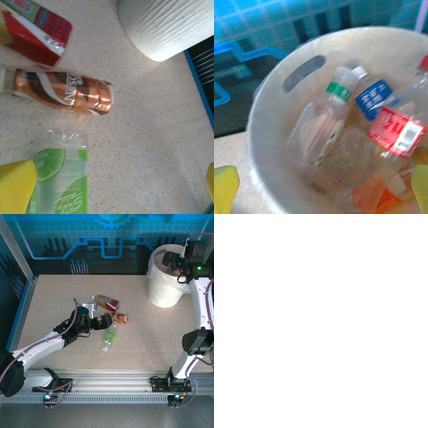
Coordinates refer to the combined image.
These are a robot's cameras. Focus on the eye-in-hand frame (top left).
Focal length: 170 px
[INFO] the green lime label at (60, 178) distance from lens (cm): 18.9
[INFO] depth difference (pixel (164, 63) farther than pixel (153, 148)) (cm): 14.8
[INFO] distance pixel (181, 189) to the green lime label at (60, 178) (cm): 31.2
